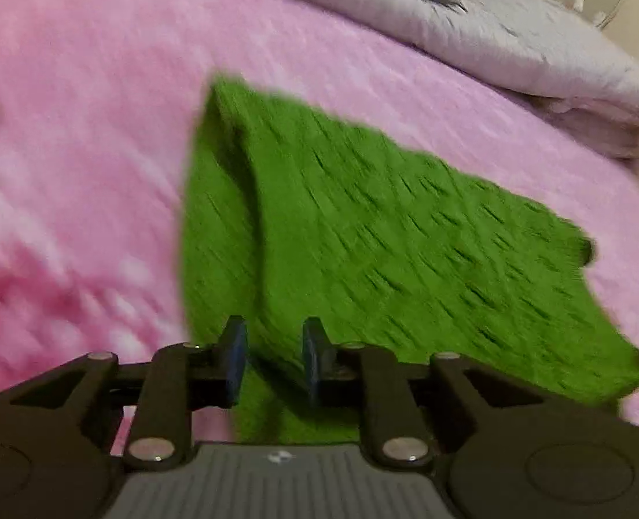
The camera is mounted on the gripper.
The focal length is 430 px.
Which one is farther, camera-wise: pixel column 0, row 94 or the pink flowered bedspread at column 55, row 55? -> the pink flowered bedspread at column 55, row 55
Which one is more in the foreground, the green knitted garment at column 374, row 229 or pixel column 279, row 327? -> pixel column 279, row 327
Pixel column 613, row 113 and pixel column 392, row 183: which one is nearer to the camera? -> pixel column 392, row 183
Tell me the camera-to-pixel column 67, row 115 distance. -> 0.281 meters
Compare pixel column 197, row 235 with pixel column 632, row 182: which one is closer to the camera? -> pixel column 197, row 235
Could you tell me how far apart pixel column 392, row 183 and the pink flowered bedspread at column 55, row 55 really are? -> 0.348 meters
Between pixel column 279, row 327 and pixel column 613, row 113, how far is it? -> 1.282 meters
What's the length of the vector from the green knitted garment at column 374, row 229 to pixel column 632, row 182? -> 1.222 meters
